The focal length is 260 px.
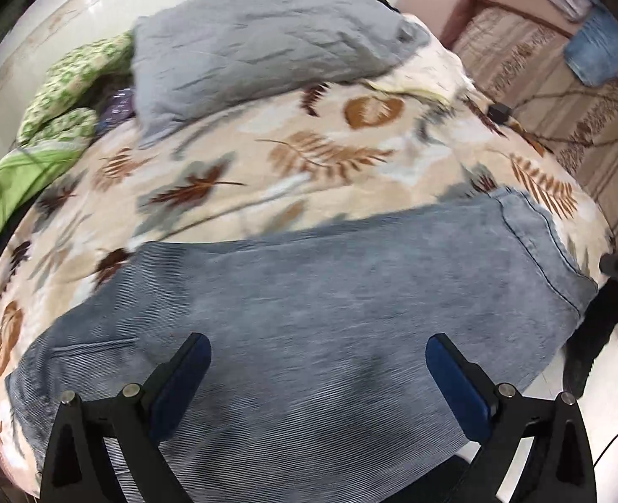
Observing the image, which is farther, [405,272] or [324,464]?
[405,272]

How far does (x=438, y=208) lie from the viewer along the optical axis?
227mm

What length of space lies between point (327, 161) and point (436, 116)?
25.4 cm

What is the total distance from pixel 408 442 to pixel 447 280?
12.4 cm

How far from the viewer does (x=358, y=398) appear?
0.139m

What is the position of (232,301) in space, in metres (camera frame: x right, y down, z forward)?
(-0.059, 0.038, 0.190)

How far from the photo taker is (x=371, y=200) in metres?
0.256

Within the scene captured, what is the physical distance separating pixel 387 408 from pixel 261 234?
183 millimetres

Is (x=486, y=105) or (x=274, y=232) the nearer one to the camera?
(x=274, y=232)

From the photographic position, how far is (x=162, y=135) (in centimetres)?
40.5

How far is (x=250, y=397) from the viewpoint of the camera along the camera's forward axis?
143 millimetres

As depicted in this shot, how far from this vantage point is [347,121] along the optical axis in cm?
37.5

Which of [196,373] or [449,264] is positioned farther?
[449,264]

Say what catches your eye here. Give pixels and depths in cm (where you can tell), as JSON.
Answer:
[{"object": "grey quilted pillow", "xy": [254, 57], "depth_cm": 37.1}, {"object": "leaf-print blanket", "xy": [242, 162], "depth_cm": 32.2}, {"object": "striped sofa", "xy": [561, 82]}]

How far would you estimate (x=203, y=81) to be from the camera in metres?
0.371

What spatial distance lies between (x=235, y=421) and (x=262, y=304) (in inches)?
3.47

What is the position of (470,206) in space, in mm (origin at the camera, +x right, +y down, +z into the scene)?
(166, -48, 226)

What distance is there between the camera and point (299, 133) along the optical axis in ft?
1.176
